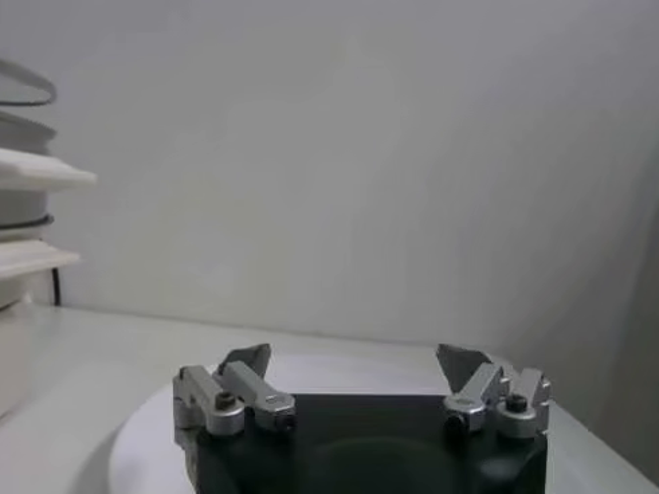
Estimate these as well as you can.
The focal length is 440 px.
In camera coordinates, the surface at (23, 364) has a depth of 14 in.
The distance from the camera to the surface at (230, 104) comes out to 23 in.
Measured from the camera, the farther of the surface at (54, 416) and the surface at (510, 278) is the surface at (510, 278).
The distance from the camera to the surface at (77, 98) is 23 in.
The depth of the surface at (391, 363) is 22 in.
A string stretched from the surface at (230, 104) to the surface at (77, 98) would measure 8 in.
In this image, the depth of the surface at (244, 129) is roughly 24 in.
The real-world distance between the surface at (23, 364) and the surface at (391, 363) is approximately 15 in.
